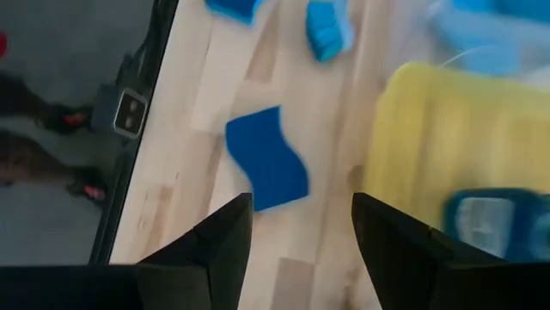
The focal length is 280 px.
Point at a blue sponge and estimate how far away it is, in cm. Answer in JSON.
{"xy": [262, 153], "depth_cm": 30.6}
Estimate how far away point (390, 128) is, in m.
0.323
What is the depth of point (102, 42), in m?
1.221
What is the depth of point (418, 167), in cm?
31.7
